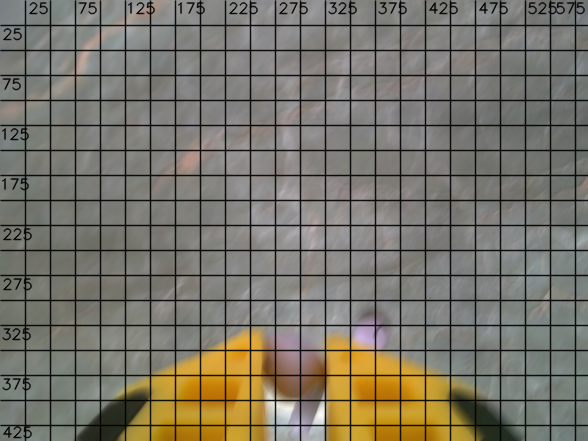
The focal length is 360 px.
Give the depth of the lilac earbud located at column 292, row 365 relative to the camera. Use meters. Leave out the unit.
0.084
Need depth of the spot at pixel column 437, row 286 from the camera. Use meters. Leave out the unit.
0.167
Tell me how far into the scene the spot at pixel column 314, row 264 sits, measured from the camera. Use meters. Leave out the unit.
0.187
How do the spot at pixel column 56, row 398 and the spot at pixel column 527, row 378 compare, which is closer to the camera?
spot at pixel column 527, row 378
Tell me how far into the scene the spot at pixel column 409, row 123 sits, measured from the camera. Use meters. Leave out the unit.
0.171
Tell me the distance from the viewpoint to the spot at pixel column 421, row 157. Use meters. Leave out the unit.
0.169
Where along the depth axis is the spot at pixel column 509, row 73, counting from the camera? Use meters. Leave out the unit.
0.157
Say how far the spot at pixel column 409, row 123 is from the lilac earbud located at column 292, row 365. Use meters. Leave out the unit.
0.130
